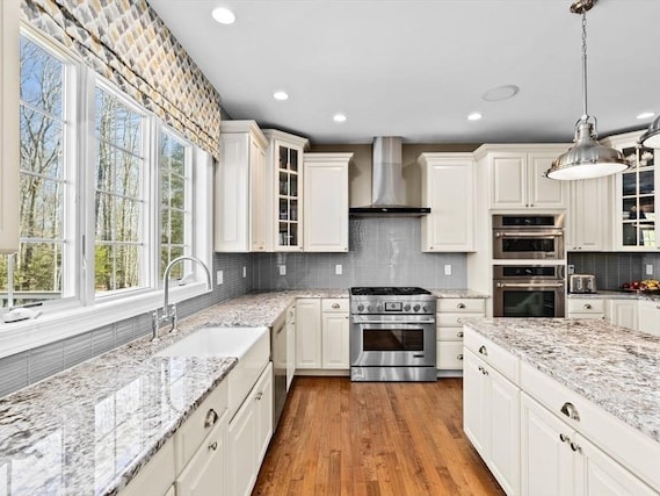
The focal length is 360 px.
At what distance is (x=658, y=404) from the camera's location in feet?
3.40

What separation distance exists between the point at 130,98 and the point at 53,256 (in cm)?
88

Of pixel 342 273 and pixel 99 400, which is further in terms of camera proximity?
pixel 342 273

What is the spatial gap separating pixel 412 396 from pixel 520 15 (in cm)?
297

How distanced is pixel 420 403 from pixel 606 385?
84.4 inches

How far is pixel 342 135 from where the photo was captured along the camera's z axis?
4.00 metres

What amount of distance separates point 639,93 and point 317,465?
3756 millimetres

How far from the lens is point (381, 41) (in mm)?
2159

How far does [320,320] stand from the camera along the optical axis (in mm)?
3743

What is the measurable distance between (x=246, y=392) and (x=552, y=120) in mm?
3703

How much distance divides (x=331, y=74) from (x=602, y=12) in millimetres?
1606

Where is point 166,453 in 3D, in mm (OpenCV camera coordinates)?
(-429, 539, 934)

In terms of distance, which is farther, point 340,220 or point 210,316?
point 340,220

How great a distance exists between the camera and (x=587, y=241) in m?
3.78

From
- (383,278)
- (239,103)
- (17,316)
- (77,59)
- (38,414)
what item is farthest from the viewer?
(383,278)

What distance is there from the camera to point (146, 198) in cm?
216

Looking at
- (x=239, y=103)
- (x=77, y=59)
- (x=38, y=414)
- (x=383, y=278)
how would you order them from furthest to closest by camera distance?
(x=383, y=278) → (x=239, y=103) → (x=77, y=59) → (x=38, y=414)

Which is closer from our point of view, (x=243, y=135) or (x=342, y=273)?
(x=243, y=135)

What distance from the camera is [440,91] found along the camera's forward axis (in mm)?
2873

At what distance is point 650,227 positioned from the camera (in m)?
3.54

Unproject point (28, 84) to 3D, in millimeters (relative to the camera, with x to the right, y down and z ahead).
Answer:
(-1149, -623, 1357)

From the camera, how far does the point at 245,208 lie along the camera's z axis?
10.1 ft

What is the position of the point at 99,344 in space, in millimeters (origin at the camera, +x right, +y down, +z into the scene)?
(-1018, 425, 1571)
